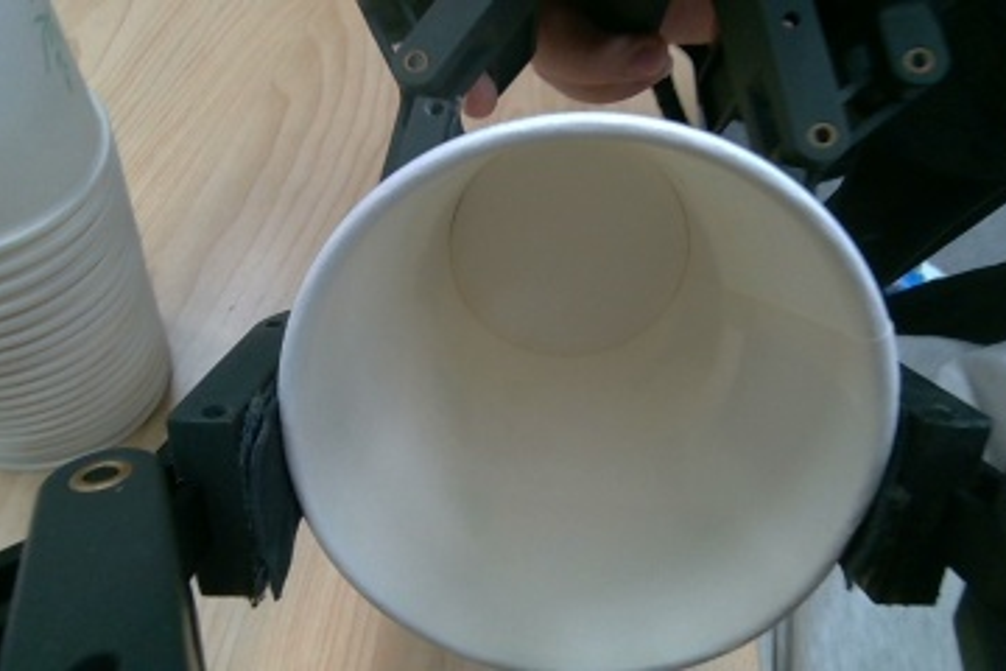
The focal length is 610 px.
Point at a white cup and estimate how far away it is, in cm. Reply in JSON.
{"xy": [563, 513], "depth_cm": 9.4}
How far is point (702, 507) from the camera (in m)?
0.09
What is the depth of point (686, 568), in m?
0.08
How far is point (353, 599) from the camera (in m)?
0.19
